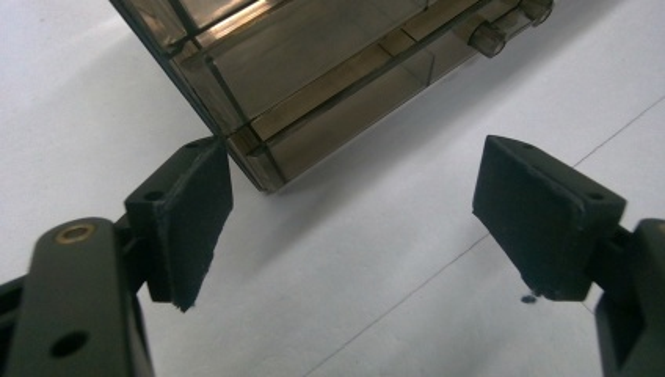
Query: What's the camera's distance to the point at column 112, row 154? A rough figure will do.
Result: 15 cm
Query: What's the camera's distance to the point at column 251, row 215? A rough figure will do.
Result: 13 cm
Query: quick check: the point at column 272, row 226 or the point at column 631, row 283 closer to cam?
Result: The point at column 631, row 283
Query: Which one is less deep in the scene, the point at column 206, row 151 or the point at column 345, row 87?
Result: The point at column 206, row 151
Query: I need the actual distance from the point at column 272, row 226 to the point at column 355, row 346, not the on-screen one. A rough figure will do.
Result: 5 cm
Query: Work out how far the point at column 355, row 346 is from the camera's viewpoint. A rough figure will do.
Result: 11 cm
